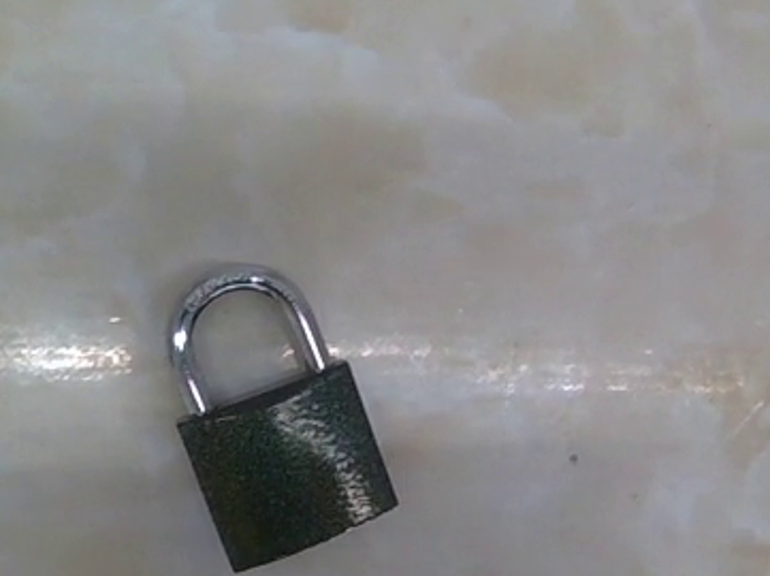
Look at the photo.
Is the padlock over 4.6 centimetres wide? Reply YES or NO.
NO
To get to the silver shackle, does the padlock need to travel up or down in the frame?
up
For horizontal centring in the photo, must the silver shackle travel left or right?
right
